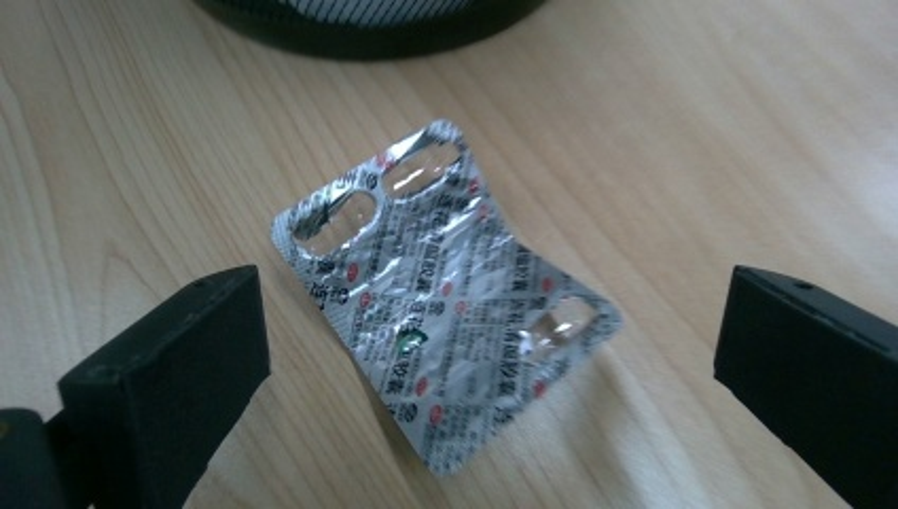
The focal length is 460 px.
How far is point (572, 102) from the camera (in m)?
0.165
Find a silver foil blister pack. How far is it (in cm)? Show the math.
Position in the image: (467, 323)
Edge pixels: (340, 178), (533, 400)
Apparent span = √((533 - 340)² + (400 - 178)²) = 294 px
True span ≈ 7.1 cm
Depth = focal length × true span / apparent span = 460 × 7.1 / 294 = 11.1 cm
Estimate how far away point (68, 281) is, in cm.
13.5
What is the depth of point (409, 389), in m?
0.111
